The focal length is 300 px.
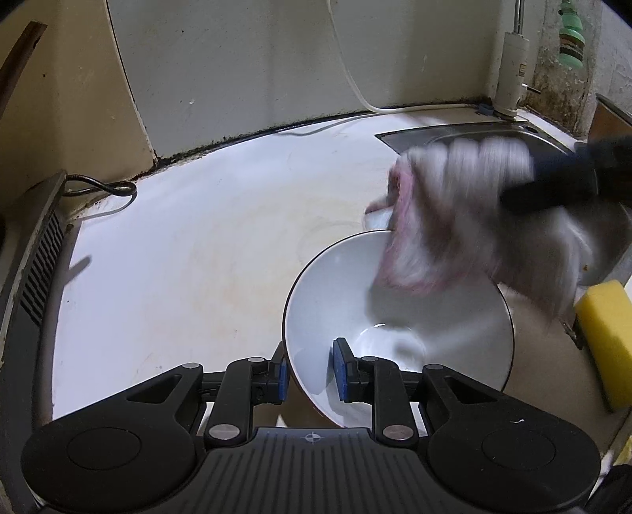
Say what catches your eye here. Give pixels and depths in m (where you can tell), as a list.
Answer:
- yellow sponge (607,340)
- pink-edged white terry cloth (454,221): 0.138 m
- stained white countertop (189,253): 0.263 m

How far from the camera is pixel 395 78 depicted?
1.378 ft

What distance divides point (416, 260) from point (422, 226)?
0.061 ft

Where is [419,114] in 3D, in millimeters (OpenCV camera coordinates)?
(183, -255, 460)

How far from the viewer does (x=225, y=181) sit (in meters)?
0.337

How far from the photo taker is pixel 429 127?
0.425m

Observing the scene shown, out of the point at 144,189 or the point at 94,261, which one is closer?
the point at 94,261

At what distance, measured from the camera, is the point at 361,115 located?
0.449 meters

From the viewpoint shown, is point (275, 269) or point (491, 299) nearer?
point (491, 299)

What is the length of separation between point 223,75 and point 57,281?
1.087ft

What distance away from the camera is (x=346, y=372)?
10.3cm

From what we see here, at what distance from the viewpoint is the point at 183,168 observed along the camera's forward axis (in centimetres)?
37.0

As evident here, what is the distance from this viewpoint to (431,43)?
38.2 centimetres

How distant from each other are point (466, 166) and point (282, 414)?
6.93 inches

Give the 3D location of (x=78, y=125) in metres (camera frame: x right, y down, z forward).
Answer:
(-0.310, -0.180, 0.266)

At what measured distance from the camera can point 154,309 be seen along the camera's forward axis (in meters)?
0.223

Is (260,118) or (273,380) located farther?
(260,118)

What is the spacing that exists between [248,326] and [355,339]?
3.21 inches
